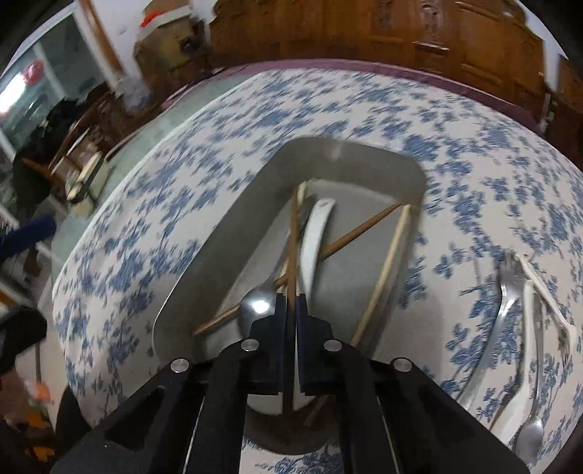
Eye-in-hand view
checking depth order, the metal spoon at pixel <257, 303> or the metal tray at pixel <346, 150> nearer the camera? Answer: The metal spoon.
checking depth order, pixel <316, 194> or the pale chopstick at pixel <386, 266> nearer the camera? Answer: The pale chopstick at pixel <386, 266>.
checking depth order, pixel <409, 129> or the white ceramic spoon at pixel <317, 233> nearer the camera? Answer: The white ceramic spoon at pixel <317, 233>.
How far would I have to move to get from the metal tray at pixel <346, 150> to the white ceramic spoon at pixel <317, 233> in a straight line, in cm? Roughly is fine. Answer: 8 centimetres.
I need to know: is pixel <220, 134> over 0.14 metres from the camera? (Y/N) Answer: Y.
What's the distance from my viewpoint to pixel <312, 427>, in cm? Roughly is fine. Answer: 11 centimetres.
